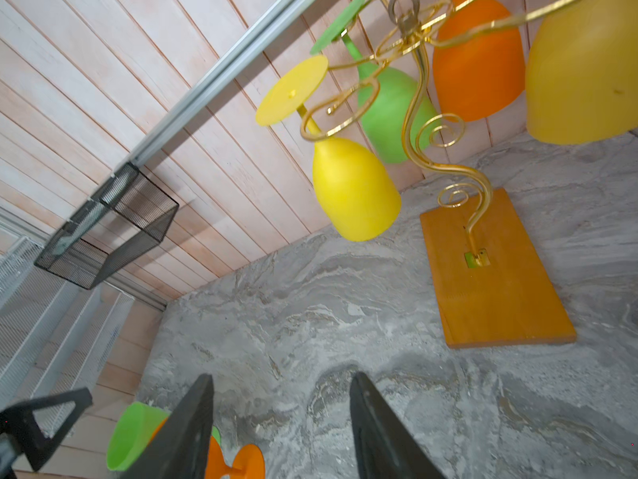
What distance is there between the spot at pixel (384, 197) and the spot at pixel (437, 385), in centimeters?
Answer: 24.0 cm
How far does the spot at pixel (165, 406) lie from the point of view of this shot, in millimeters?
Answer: 605 mm
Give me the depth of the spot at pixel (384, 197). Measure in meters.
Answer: 0.294 m
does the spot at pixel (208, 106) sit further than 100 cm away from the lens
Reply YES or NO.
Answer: NO
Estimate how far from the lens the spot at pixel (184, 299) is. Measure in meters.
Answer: 0.829 m
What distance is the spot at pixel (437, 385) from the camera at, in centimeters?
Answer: 36.7 cm
